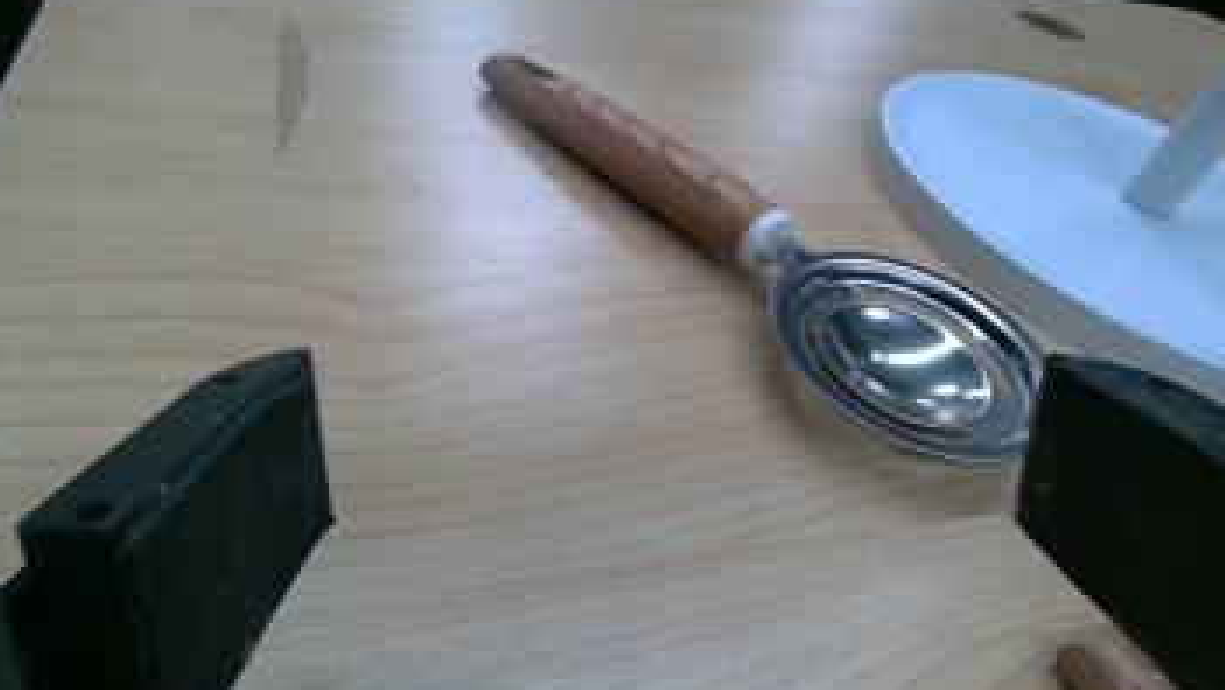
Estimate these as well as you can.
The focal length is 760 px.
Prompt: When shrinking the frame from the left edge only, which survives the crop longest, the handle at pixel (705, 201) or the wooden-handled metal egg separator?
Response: the wooden-handled metal egg separator

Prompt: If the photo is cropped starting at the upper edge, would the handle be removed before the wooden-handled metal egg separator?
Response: yes

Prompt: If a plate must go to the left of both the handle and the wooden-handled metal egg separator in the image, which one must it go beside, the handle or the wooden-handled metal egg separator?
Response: the handle

